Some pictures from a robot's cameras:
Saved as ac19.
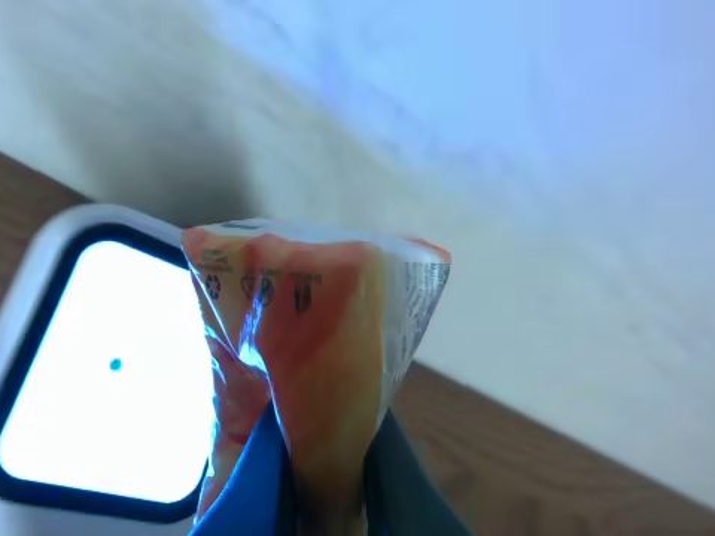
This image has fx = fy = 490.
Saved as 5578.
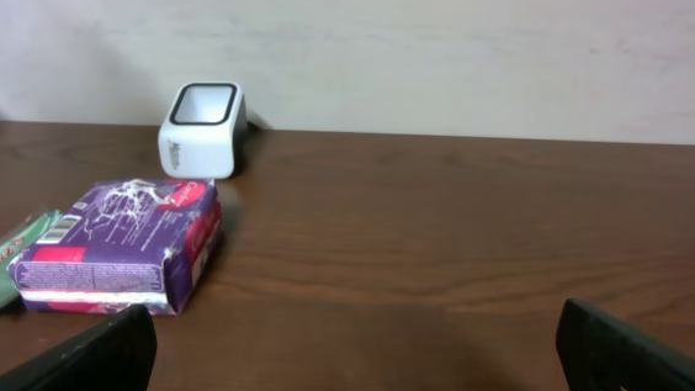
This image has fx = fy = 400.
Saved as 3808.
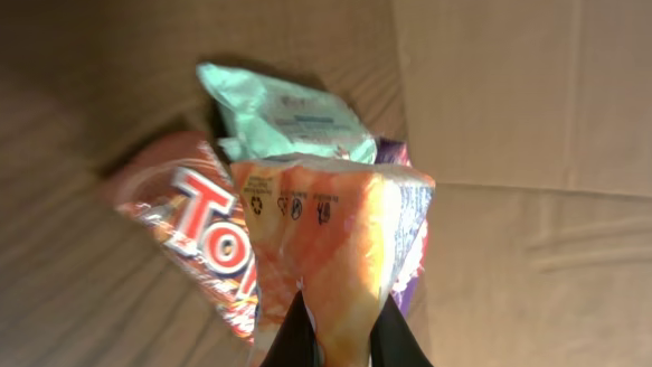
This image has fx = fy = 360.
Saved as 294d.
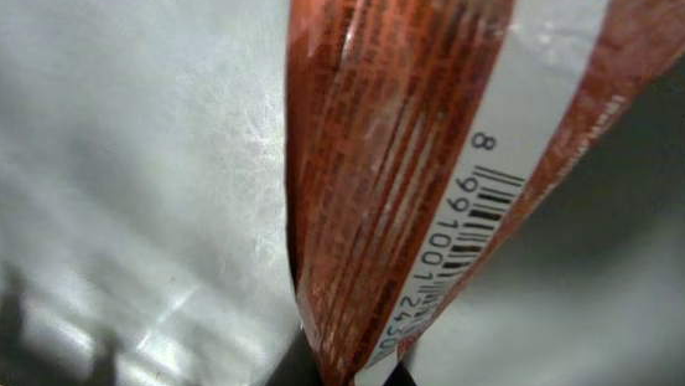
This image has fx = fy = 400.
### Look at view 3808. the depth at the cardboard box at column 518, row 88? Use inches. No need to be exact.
14

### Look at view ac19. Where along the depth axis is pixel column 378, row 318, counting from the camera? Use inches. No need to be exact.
3

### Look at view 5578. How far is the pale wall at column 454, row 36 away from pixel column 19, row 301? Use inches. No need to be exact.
21

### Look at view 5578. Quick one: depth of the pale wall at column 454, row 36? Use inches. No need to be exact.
21

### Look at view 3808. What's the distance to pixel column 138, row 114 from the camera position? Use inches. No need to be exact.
7

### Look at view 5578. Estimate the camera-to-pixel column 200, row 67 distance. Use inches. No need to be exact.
23

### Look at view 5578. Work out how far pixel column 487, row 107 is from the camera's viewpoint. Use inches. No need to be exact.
23

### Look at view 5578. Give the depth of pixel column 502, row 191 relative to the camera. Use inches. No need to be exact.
18

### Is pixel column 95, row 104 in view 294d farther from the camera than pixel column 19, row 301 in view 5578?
Nope.

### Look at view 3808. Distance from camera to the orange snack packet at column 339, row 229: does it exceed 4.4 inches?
Nope.

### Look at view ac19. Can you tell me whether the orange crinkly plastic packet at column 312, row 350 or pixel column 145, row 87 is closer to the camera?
orange crinkly plastic packet at column 312, row 350

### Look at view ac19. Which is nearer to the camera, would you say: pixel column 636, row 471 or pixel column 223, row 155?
pixel column 223, row 155

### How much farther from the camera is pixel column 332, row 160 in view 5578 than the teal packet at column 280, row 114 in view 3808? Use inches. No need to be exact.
13

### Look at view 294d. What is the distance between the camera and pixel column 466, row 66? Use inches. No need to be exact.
3

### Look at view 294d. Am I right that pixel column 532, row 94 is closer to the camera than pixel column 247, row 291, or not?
Yep.

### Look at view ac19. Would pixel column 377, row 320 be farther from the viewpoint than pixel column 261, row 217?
Nope.

